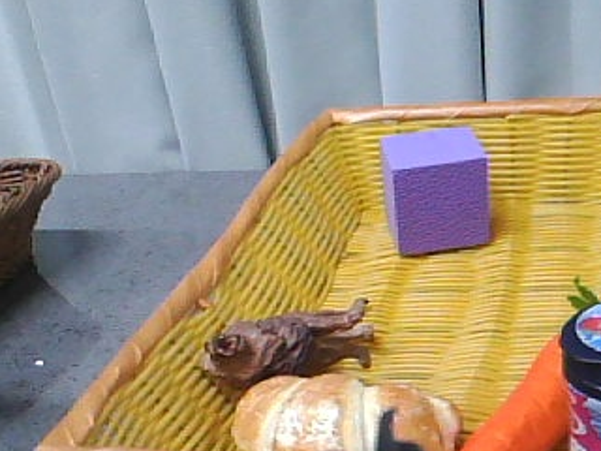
The bread roll at (339, 418) lies at roughly 35.6cm from the camera.
The z-distance from the camera to the carrot at (521, 410) is 38.1cm.
Taking depth into account, the carrot at (521, 410) and the bread roll at (339, 418) are 8.2cm apart.
As far as I can tell, the spot at pixel (402, 277) is 57.0cm from the camera.
In this image, the depth of the spot at pixel (151, 384) is roughly 41.4cm.
Measured from the camera, the spot at pixel (46, 361) sits behind the spot at pixel (190, 403) by 12.8cm.
Measured point to point, the spot at pixel (391, 61) and the spot at pixel (190, 403) are 42.4cm apart.
